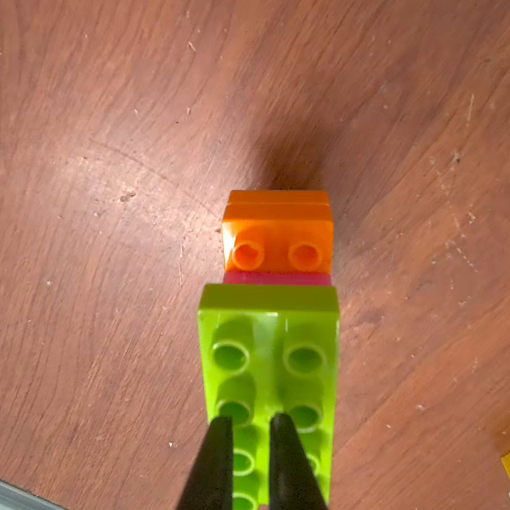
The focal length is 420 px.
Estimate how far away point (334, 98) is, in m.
0.14
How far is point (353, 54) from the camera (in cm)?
13.8
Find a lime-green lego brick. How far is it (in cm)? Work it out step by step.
Position in the image: (269, 327)
Endpoints: (206, 400), (336, 400)
Apparent span = 336 - 206 = 130 px
Actual span: about 3.1 cm
Depth = focal length * actual span / apparent span = 420 * 3.1 / 130 = 10.0 cm
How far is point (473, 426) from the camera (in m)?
0.20
